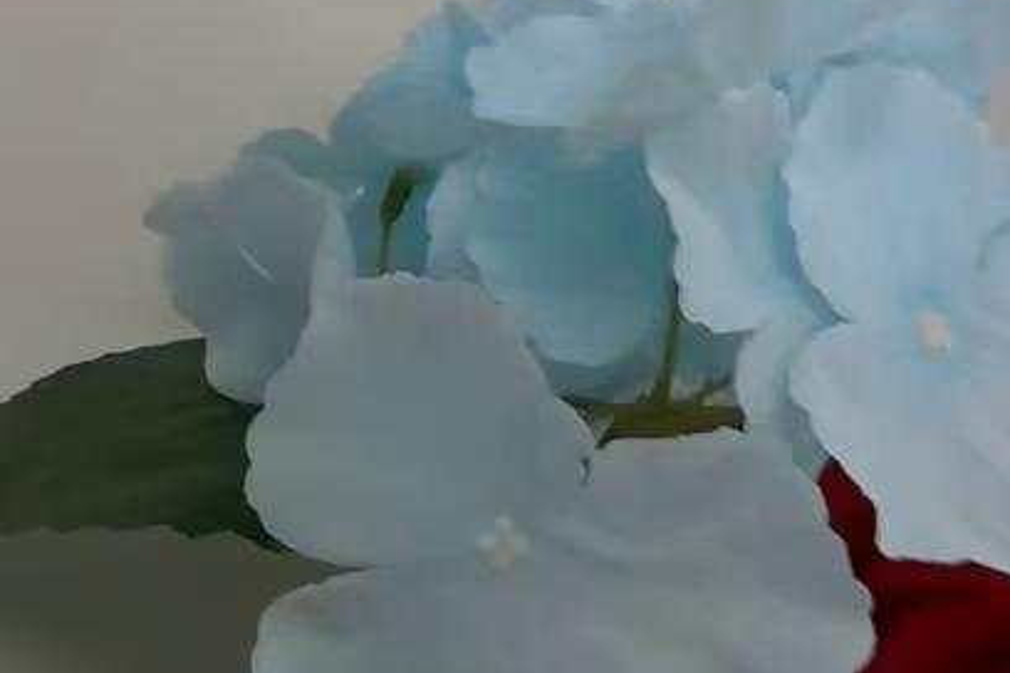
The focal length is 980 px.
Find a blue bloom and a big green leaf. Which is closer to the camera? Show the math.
Blue bloom: pixel (493, 572), depth: about 9.7 cm
Big green leaf: pixel (154, 434), depth: about 12.8 cm
Depths: 9.7 < 12.8
Answer: blue bloom
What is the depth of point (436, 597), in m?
0.097
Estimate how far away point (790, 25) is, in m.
0.105
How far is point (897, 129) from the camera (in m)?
0.111
